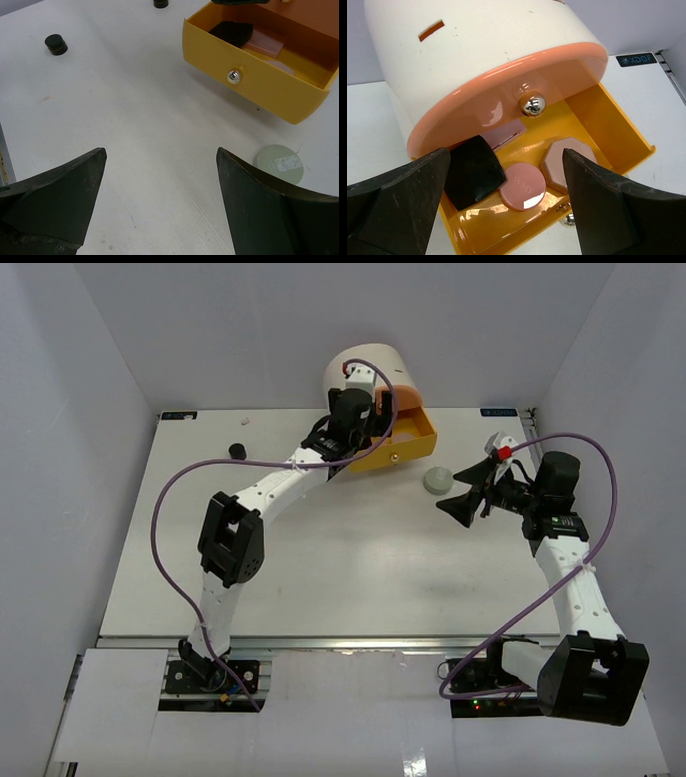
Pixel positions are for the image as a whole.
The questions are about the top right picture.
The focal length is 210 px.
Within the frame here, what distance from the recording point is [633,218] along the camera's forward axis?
62mm

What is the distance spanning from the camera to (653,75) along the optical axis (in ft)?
1.636

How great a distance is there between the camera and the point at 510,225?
241 millimetres

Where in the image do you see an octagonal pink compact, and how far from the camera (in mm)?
(555, 158), 246 mm

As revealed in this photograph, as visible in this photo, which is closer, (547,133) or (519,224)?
(519,224)

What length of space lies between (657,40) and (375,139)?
0.653 m

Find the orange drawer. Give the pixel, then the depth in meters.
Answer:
(606,127), 0.261 meters

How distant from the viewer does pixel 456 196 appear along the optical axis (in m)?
0.224

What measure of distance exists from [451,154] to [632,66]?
481 mm

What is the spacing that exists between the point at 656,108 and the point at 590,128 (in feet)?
0.900

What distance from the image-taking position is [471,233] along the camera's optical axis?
23.2 centimetres

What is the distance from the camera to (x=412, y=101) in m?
0.150

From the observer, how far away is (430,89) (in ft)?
0.461

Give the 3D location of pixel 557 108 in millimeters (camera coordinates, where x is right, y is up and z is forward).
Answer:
(66, 30, 307)

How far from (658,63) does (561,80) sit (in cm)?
48.1

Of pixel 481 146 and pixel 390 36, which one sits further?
pixel 481 146

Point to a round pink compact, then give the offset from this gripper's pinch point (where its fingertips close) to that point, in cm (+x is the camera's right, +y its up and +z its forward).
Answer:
(525, 186), offset (2.0, -4.9, 9.2)

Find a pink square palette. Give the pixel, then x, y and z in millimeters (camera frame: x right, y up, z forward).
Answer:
[504, 134], at (-11, -7, 268)

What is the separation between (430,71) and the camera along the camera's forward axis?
5.62 inches

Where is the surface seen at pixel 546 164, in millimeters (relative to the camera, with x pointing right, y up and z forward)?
(39, -40, 243)

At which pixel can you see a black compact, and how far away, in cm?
(474, 170), 23.0 cm

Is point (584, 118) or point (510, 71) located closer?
point (510, 71)
